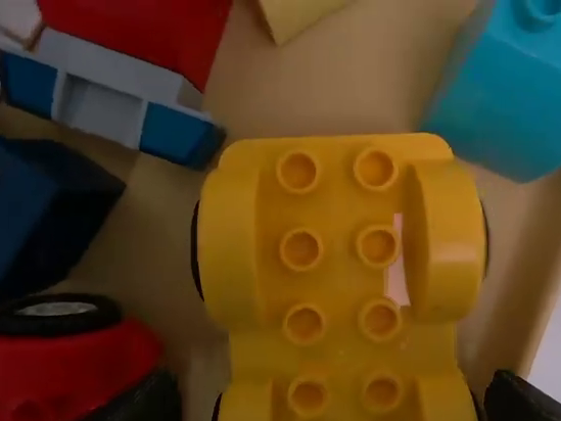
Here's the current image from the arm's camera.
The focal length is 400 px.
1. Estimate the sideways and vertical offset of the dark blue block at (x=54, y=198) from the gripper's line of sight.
Left 5.3 cm / up 4.8 cm.
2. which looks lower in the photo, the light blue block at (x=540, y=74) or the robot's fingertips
The robot's fingertips.
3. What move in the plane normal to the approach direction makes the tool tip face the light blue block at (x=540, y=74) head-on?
Right 4.1 cm / up 6.9 cm.
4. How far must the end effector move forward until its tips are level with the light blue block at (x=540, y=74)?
1.5 cm.
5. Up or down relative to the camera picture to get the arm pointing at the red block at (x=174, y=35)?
Up.
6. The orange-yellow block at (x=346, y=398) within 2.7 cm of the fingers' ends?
Yes.
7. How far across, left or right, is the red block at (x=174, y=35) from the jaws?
Left 3.3 cm.
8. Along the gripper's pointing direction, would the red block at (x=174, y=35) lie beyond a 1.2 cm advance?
Yes.
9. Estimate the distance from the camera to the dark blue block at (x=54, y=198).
7.6 cm.
